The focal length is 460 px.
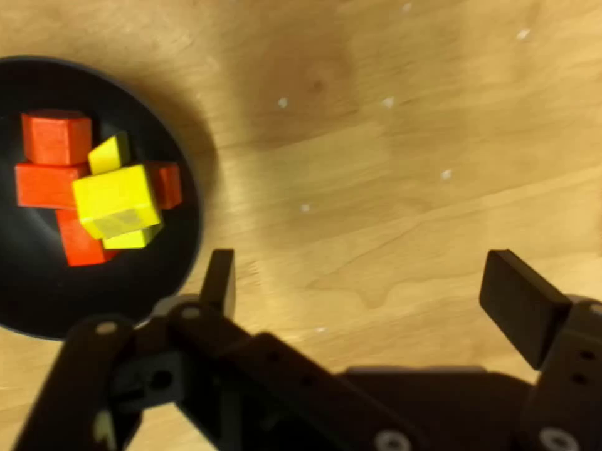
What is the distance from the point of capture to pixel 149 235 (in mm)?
301

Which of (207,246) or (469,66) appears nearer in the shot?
(469,66)

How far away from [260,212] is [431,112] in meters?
0.14

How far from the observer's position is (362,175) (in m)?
0.34

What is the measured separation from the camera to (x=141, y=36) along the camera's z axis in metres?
0.29

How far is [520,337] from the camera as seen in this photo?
140 mm

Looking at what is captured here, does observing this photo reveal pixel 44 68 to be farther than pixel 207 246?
No

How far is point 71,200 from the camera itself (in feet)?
0.93

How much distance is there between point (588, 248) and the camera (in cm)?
37.5

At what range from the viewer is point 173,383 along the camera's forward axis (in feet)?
0.37

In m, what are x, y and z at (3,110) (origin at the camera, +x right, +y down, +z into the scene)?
(-0.184, -0.071, 0.277)

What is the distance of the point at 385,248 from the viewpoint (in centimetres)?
36.0

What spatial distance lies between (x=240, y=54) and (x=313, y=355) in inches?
9.65

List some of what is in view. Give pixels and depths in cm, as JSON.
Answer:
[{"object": "tilted yellow block", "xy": [113, 195], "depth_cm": 27.1}]

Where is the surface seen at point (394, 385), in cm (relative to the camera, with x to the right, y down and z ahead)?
(1.9, 3.2, 9.2)

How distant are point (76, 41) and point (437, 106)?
9.48 inches

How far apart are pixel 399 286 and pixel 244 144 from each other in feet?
0.55
